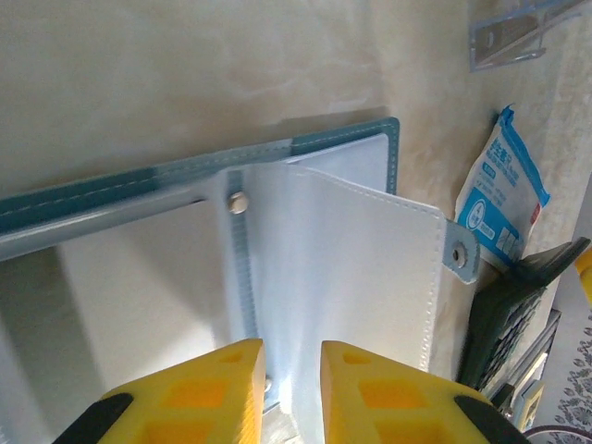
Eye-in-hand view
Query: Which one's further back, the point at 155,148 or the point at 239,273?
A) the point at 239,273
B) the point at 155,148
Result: A
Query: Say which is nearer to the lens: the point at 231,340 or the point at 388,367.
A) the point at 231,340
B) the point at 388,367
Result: B
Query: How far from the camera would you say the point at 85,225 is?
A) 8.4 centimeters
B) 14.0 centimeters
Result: A
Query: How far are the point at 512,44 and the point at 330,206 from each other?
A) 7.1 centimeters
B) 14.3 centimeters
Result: B
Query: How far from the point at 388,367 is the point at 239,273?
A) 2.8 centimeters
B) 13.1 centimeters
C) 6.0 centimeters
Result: C
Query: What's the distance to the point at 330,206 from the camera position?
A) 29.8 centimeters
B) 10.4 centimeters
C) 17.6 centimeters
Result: B
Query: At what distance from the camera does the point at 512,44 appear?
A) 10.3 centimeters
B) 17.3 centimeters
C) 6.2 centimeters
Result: B
